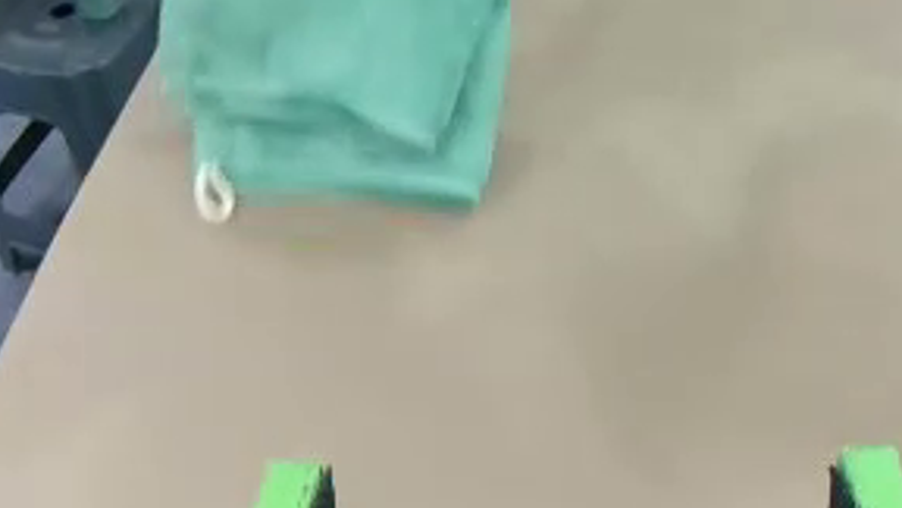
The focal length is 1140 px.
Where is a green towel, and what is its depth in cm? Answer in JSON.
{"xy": [330, 51], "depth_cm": 57.3}
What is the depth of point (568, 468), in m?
0.502
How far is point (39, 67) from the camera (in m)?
1.367
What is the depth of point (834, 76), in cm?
70.6
